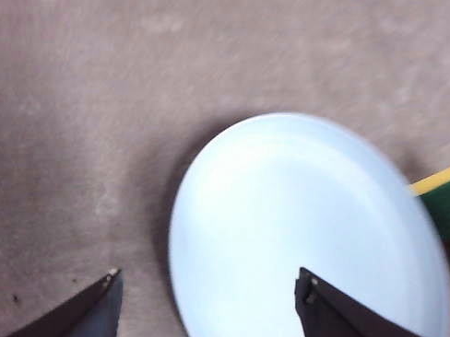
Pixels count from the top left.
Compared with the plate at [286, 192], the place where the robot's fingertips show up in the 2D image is lower.
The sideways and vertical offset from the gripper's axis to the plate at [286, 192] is 0.055 metres right and 0.029 metres down.
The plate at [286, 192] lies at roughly 0.299 metres from the camera.
